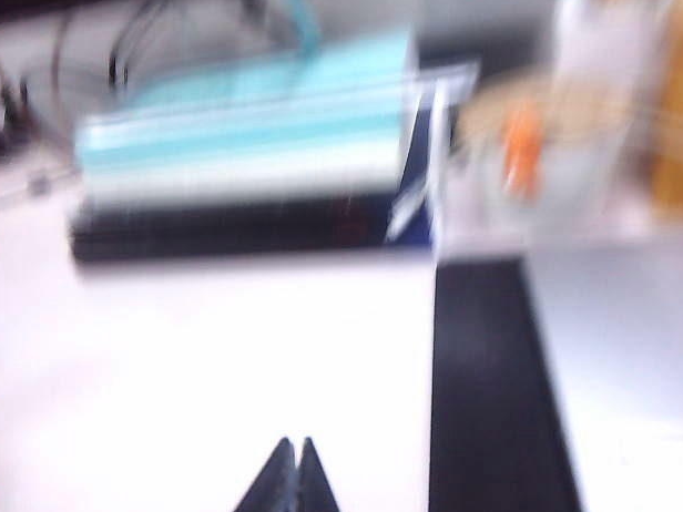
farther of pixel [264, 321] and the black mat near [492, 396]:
Pixel [264, 321]
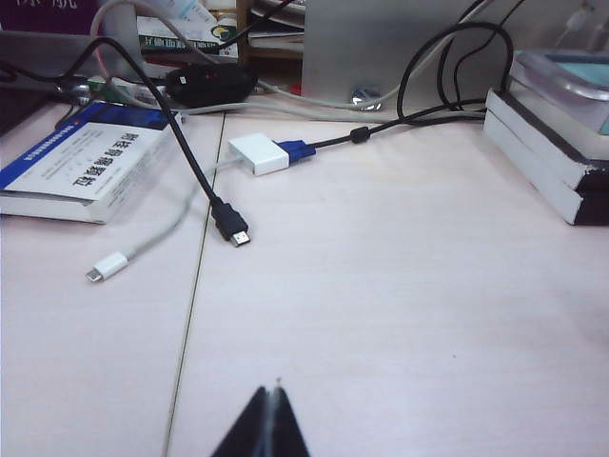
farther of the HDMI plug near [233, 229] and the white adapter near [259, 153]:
The white adapter
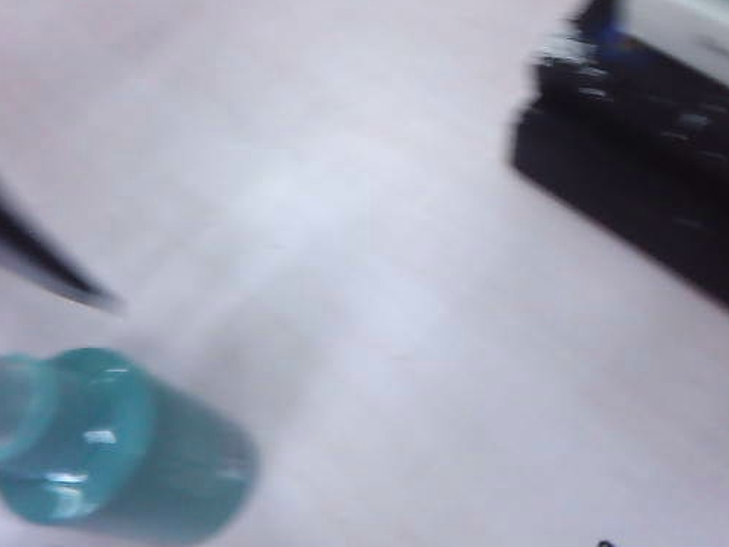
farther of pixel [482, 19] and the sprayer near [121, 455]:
Pixel [482, 19]
